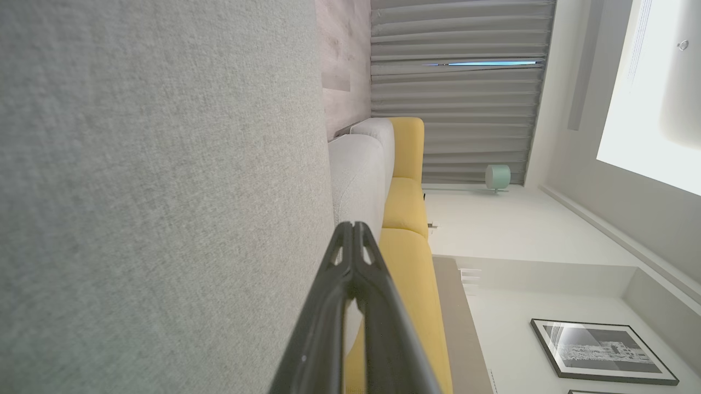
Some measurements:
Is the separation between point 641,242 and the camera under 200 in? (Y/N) Y
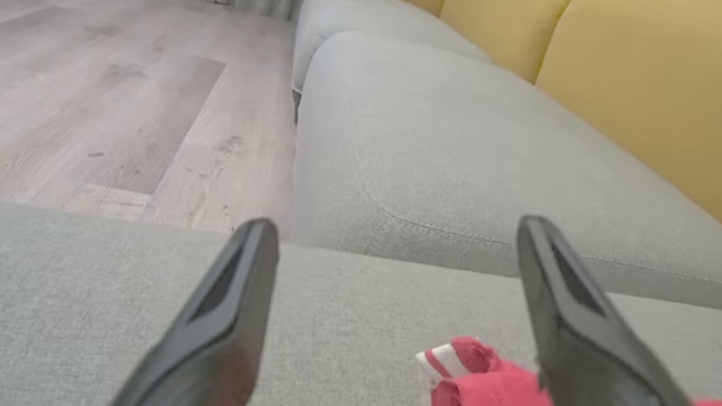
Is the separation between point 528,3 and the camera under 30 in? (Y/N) N
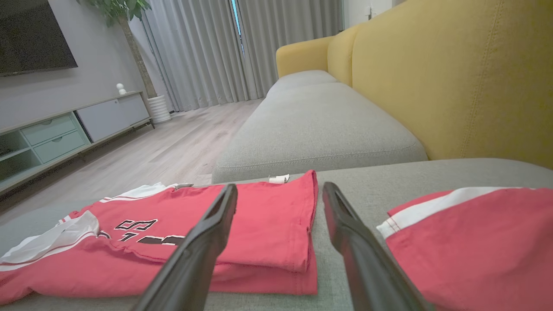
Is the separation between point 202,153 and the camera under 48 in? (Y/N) N
